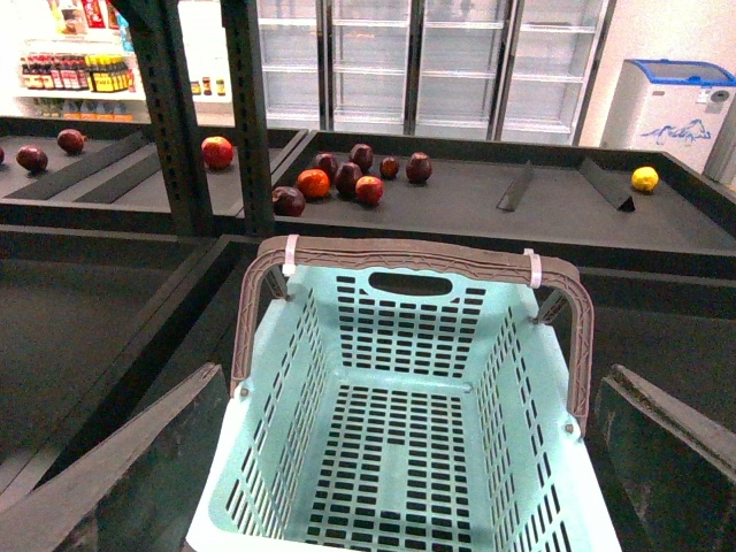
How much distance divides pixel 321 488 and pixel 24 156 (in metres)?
1.38

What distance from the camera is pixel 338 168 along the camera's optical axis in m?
1.30

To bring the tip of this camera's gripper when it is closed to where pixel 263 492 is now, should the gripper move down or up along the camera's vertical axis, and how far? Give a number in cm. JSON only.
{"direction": "down", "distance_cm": 16.9}

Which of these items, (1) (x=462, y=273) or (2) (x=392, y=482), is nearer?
(1) (x=462, y=273)

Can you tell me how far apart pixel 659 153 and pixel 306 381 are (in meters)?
1.49

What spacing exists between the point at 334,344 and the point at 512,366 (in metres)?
0.25

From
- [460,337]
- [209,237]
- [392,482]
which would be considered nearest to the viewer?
[392,482]

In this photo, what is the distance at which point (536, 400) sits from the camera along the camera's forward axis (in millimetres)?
423

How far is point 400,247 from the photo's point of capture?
36.5cm

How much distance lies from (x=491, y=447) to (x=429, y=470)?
7.8cm

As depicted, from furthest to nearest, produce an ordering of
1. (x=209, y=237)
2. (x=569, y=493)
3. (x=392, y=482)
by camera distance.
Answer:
(x=209, y=237), (x=392, y=482), (x=569, y=493)

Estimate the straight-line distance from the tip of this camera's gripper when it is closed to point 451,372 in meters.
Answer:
0.56

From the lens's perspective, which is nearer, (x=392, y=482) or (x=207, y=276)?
(x=392, y=482)

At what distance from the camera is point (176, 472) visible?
0.259ft

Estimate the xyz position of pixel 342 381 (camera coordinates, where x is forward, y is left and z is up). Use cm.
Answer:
(65.2, 3.6, -14.3)

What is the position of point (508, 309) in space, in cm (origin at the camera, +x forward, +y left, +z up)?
(55.5, -17.1, -3.6)

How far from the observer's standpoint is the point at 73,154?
151.0 cm

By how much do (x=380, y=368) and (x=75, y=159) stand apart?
1.36m

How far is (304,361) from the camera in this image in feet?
1.78

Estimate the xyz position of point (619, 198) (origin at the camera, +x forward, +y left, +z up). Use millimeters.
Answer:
(1264, -698, 228)

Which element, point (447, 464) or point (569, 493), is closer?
point (569, 493)

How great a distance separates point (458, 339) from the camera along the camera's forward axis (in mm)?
617

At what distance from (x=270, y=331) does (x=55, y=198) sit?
112.2cm

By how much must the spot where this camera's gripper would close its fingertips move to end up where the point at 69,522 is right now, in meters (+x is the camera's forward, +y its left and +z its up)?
(-0.044, 0.047, -0.009)

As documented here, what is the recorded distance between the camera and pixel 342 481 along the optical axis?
0.52 m

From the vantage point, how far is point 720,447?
0.240ft

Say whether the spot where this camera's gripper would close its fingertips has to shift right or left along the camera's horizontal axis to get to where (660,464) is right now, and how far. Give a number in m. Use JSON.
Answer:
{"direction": "right", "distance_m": 0.043}
